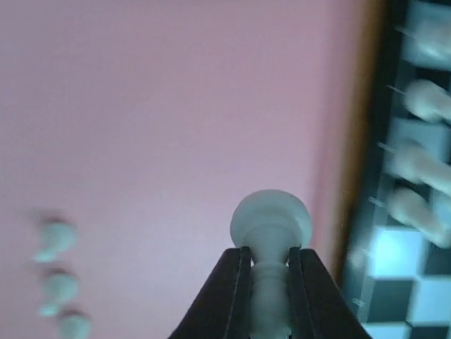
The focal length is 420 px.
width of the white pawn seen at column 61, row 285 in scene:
1.6cm.
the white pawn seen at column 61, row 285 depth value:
22.1cm.
